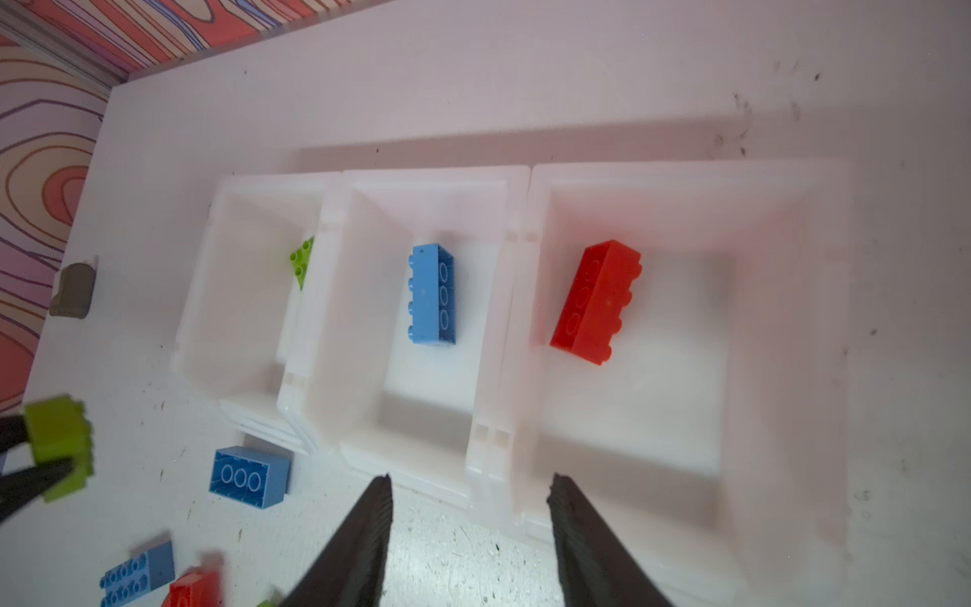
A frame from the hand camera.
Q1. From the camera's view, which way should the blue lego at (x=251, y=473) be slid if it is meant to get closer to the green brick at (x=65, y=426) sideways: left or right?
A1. Left.

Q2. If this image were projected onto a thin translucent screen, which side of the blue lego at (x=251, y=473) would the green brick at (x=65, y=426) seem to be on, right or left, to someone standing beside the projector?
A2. Left.

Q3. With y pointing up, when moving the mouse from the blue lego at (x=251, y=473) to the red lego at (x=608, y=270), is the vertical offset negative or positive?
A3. Positive.

